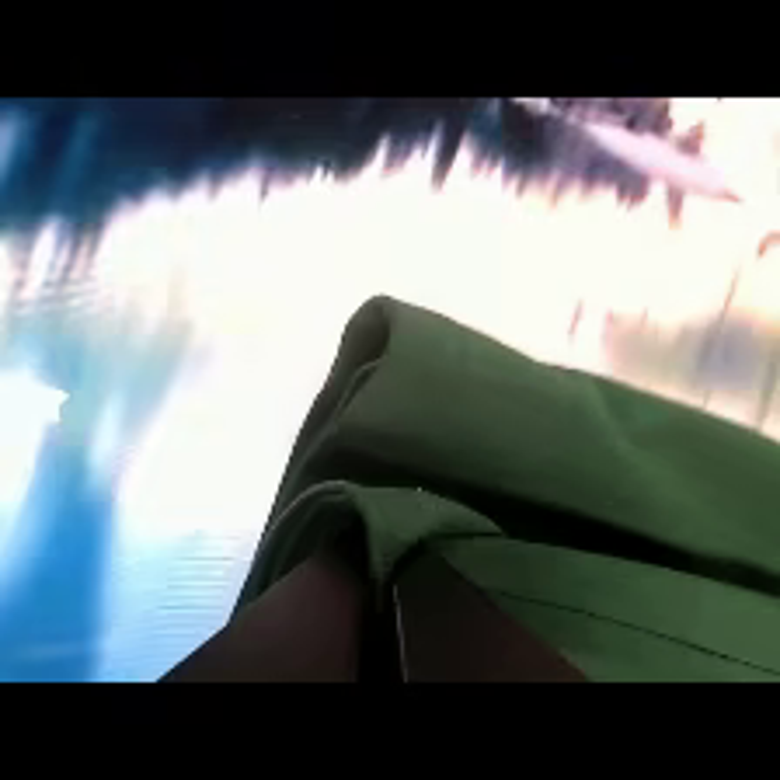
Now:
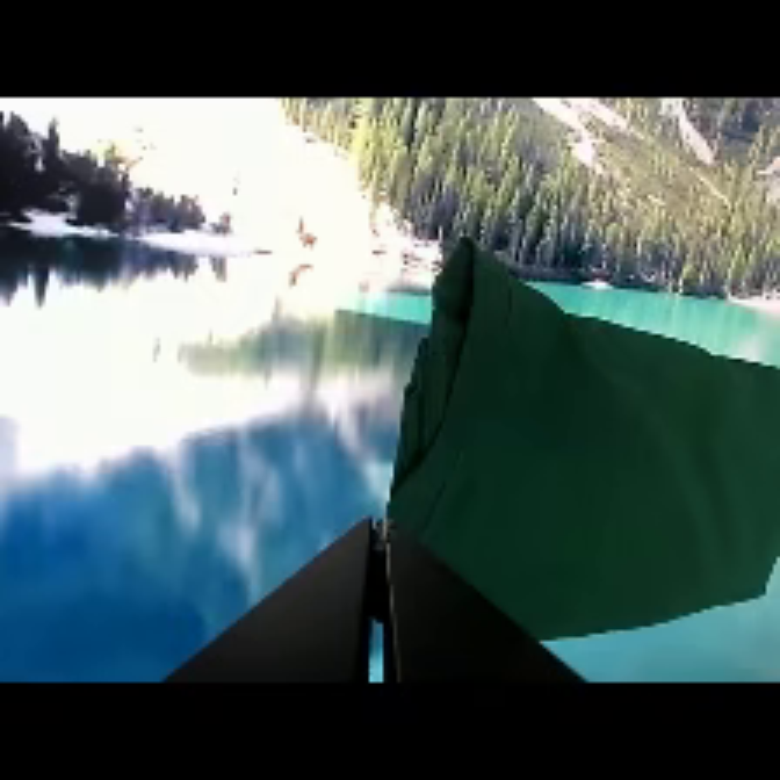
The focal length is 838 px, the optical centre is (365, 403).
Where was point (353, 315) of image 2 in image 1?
out of view
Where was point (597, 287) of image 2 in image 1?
out of view
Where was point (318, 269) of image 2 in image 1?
out of view
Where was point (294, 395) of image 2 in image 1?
out of view
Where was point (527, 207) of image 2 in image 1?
out of view
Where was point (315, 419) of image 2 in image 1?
out of view
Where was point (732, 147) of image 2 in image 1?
out of view
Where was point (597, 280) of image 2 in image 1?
out of view
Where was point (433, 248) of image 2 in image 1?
out of view
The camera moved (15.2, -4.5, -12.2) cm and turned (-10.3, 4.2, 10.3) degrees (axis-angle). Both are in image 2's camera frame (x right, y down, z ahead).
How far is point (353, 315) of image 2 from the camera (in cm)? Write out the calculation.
Same point in image 1: out of view, so can't triangulate
Depth by eye ≈ 38.6 cm
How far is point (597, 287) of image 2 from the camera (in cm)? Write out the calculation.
Same point in image 1: out of view, so can't triangulate
Depth by eye ≈ 44.4 cm
